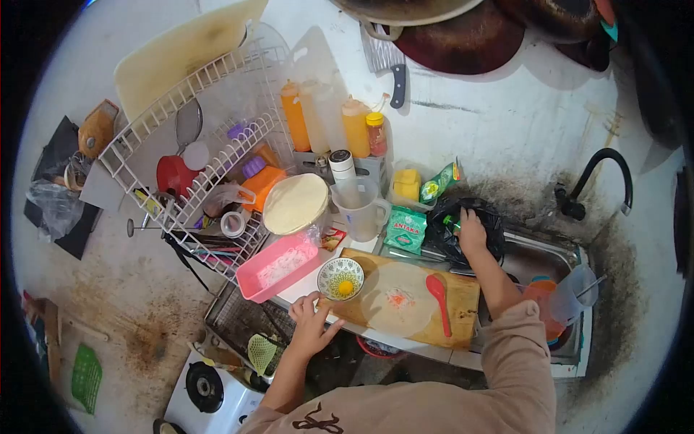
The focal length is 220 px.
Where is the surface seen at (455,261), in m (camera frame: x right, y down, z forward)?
(0.295, 0.109, 0.579)

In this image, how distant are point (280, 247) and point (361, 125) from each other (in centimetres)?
44.3

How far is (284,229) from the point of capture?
1.874ft

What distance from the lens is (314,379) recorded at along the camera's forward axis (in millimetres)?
1162

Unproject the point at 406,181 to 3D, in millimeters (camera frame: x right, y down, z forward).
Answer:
(147, -112, 586)

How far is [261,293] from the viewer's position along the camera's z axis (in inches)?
22.70

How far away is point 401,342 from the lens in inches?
18.35

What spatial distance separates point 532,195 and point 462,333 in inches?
17.27

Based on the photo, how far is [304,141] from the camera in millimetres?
647

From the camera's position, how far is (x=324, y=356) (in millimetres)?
1221

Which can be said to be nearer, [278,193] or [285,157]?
[278,193]

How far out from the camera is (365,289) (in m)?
0.55

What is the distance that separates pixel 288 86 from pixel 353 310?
618mm

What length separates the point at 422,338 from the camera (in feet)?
1.49

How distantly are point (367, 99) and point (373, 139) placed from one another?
0.11 meters

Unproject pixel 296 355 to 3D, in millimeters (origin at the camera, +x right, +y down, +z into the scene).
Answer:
(-103, 247, 350)

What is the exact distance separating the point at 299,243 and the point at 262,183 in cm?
26.2

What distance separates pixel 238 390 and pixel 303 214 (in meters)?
0.66

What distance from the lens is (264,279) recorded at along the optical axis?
0.63m

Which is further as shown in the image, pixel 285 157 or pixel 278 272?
pixel 285 157
